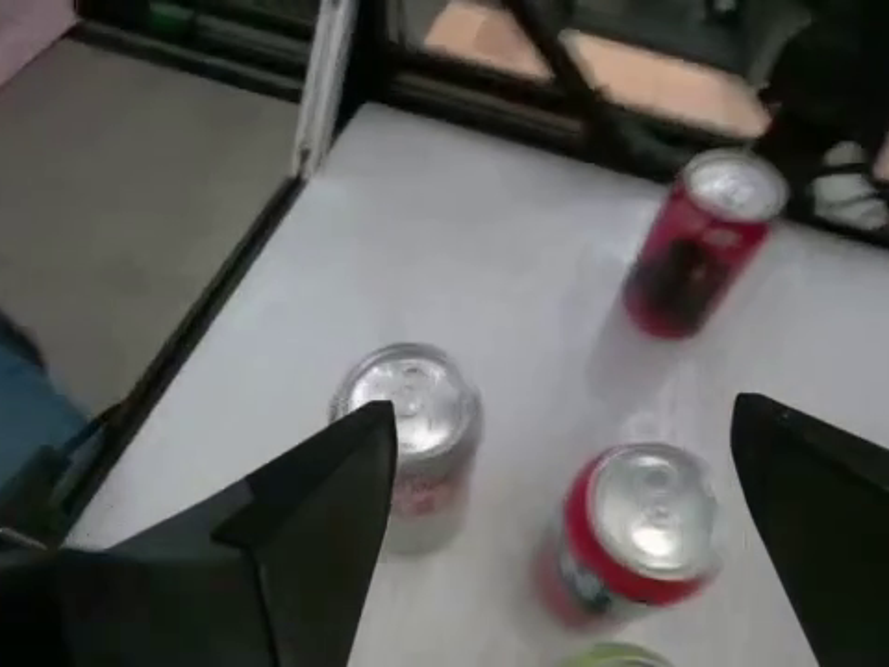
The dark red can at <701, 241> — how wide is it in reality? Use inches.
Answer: Close to 2.3in.
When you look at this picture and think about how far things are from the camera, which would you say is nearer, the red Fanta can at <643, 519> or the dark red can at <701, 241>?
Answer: The red Fanta can.
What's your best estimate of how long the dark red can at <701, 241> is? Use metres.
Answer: 0.130m.
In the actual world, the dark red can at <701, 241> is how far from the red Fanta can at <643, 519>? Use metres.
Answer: Looks like 0.174m.
